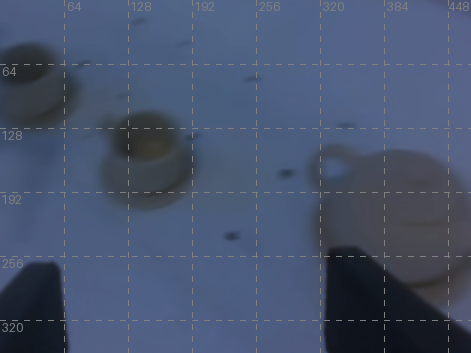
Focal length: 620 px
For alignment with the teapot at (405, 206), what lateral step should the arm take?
0.146 m to the right
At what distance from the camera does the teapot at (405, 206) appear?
~0.373 m
